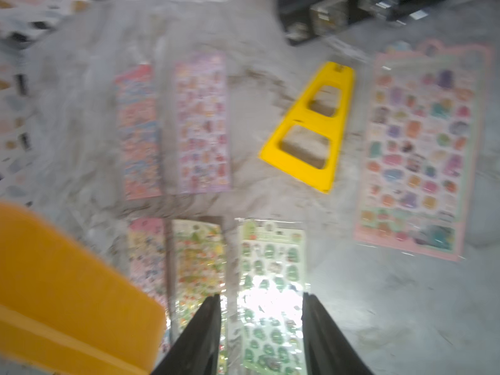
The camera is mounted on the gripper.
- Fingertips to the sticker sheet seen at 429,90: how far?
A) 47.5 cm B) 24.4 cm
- B
